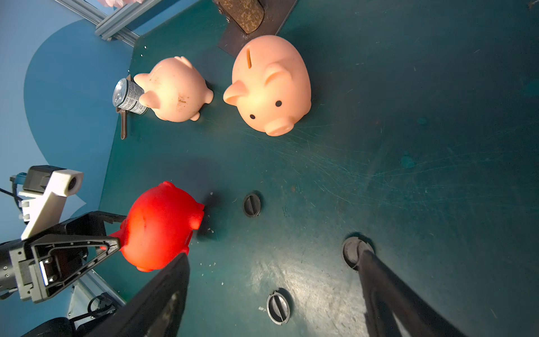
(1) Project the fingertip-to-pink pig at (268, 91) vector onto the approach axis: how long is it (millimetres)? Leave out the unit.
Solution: 158
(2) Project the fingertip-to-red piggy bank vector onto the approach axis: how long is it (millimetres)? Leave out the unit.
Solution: 130
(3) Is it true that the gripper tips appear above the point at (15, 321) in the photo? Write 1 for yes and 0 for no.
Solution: 1
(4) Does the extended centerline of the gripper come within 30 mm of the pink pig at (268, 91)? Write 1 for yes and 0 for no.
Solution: 0
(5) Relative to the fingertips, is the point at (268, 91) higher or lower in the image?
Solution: higher
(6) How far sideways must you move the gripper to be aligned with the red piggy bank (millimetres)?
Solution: left by 163
